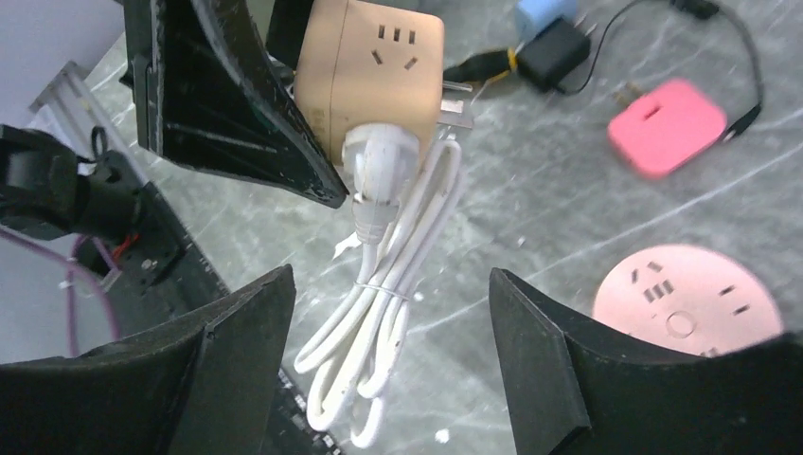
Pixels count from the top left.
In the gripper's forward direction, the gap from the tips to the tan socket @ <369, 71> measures 6.5 cm.
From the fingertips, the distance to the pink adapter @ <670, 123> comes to 25.8 cm.
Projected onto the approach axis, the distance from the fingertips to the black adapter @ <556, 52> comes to 23.3 cm.
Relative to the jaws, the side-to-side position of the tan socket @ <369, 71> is 1.0 cm left.
